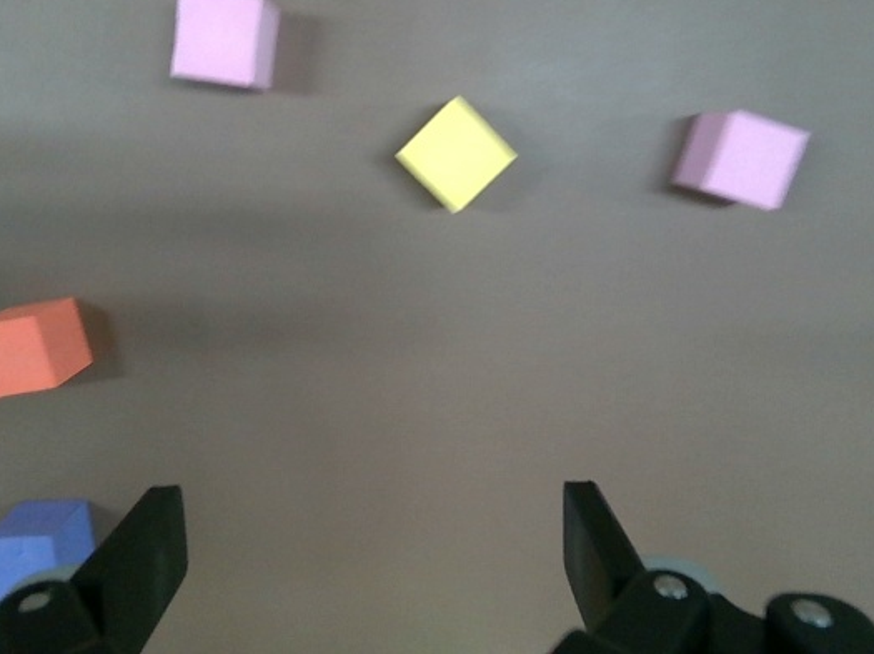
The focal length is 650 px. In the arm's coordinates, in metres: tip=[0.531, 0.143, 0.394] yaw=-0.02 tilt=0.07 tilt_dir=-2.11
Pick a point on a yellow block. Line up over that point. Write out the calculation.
Yellow block: at (456, 153)
Spot straight below the gripper: (415, 247)
Offset right in the image ≈ 0.032 m
Offset up in the image ≈ 0.081 m
Image right, in the arm's axes = (cos(yaw), sin(yaw)) = (cos(-0.02), sin(-0.02)) = (1.000, -0.020)
Image up, in the arm's axes = (-sin(yaw), cos(yaw)) = (0.020, 1.000)
Move = offset right × image right + offset up × image up = 0.032 × (1.000, -0.020) + 0.081 × (0.020, 1.000) = (0.034, 0.080) m
New position = tip + move = (0.531, 0.143) + (0.034, 0.080) = (0.565, 0.223) m
Distance to move = √(0.034² + 0.080²) = 0.087 m
Lined up to begin with (within 0.02 m)? 0.087 ≥ 0.02, so no
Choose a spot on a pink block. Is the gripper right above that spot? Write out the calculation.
Pink block: at (227, 29)
Spot straight below the gripper: (415, 247)
Offset right in the image ≈ -0.133 m
Offset up in the image ≈ 0.171 m
Image right, in the arm's axes = (cos(yaw), sin(yaw)) = (cos(-0.02), sin(-0.02)) = (1.000, -0.020)
Image up, in the arm's axes = (-sin(yaw), cos(yaw)) = (0.020, 1.000)
Move = offset right × image right + offset up × image up = -0.133 × (1.000, -0.020) + 0.171 × (0.020, 1.000) = (-0.130, 0.174) m
New position = tip + move = (0.531, 0.143) + (-0.130, 0.174) = (0.401, 0.317) m
Distance to move = √((-0.130)² + 0.174²) = 0.217 m
Lined up (within 0.02 m)? 0.217 ≥ 0.02, so no
